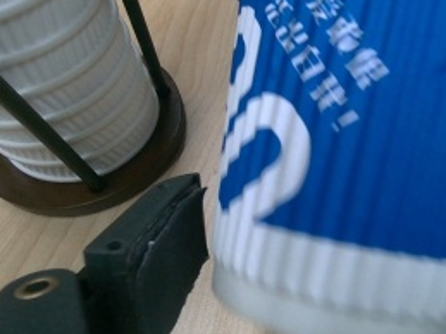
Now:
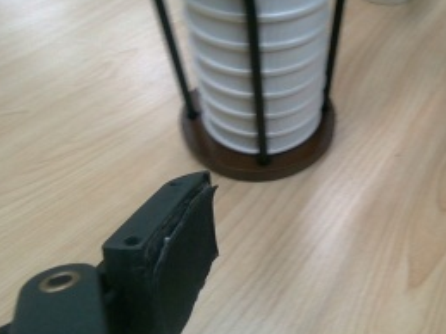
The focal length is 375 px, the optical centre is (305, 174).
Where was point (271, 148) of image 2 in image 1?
[101, 169]
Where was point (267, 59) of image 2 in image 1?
[22, 74]
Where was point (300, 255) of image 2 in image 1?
hidden
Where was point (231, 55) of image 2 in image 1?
out of view
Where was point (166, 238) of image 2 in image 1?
on the gripper
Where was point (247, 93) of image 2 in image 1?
[22, 122]
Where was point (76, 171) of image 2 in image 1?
out of view
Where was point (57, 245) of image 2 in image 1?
out of view
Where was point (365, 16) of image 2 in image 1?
out of view
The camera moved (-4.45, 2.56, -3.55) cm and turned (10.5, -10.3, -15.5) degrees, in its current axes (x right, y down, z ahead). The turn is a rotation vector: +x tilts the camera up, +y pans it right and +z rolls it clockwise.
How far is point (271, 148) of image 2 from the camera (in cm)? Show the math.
In image 1: (101, 169)
Lens distortion: small
With the camera's turn undone = (101, 169) rotated by (-10.5, 10.3, 15.5) degrees = (180, 193)
Disparity in x = 180 − 271 = -91 px
Pixels from centre = 180 − 305 = -125 px
Depth = (focal length × move right − pixels from centre × move ahead) ÷ disparity = (375 × (-4.45) − (-125) × (-3.55)) ÷ (-91) = (-1668.75 − 443.75) ÷ (-91) = -2112.5 ÷ (-91) = 23.2 cm
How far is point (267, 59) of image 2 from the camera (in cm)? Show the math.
In image 1: (22, 74)
Lens distortion: small
With the camera's turn undone = (22, 74) rotated by (-10.5, 10.3, 15.5) degrees = (147, 97)
Disparity in x = 147 − 267 = -120 px
Pixels from centre = 147 − 305 = -158 px
Depth = (focal length × move right − pixels from centre × move ahead) ÷ disparity = (375 × (-4.45) − (-158) × (-3.55)) ÷ (-120) = (-1668.75 − 560.9) ÷ (-120) = -2229.65 ÷ (-120) = 18.6 cm
